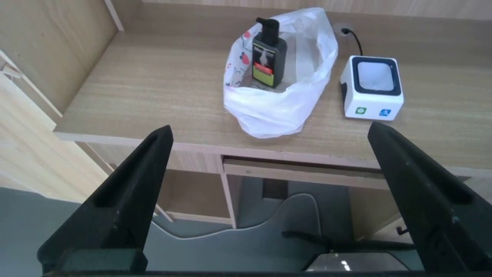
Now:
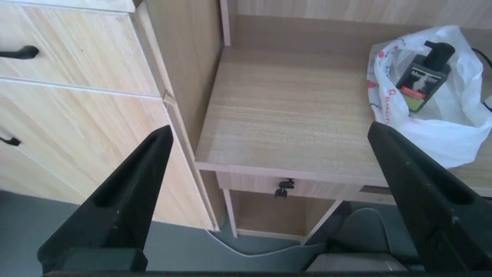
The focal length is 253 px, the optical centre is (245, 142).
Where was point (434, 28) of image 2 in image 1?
[299, 11]
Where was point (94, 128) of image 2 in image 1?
out of view
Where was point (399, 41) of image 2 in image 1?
hidden
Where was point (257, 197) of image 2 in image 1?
[191, 181]
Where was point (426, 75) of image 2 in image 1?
[264, 49]
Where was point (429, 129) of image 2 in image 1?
[242, 96]
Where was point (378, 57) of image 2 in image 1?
[244, 37]
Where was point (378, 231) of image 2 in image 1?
[311, 216]
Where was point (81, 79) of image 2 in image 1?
out of view
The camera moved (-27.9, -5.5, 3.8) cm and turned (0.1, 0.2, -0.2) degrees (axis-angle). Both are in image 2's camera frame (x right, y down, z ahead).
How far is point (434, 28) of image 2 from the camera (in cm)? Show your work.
Match in image 1: (299, 11)
Lens distortion: small
Without the rotation = (299, 11) rotated by (-0.1, -0.2, 0.2) degrees = (298, 12)
Shift in x = 298 - 434 = -136 px
Pixels from centre = 298 - 245 = 53 px
Depth = (focal length · move right - pixels from centre · move ahead) / shift = (253 · (-27.9) - 53 · 3.8) / (-136) = (-7058.7 - 201.4) / (-136) = -7260.1 / (-136) = 53.4 cm
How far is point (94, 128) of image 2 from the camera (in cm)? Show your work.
Match in image 1: out of view, so can't triangulate
Depth ≈ 46.6 cm
